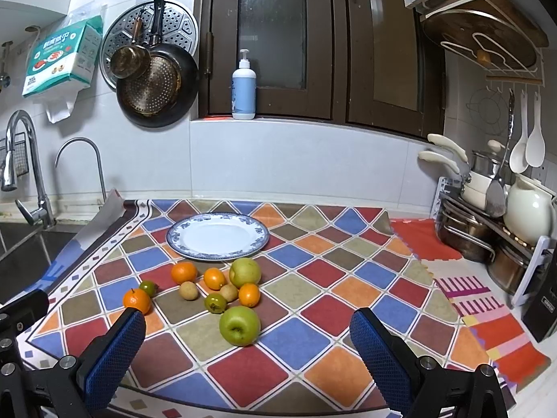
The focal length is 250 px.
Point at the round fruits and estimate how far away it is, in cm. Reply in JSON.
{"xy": [240, 324], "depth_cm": 26.9}
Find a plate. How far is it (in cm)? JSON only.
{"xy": [180, 246], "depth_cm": 48.1}
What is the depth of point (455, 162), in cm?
47.0
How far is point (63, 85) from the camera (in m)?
0.415
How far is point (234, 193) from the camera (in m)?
0.647
